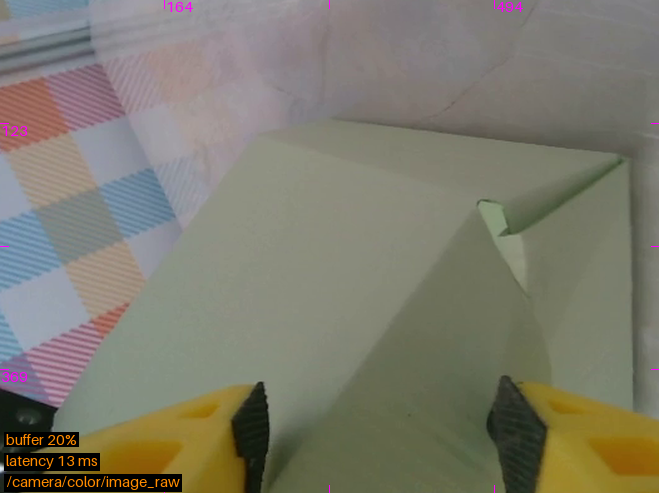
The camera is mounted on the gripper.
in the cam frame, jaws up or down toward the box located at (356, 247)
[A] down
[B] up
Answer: B
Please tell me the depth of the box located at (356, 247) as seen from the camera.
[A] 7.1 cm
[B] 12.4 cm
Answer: B
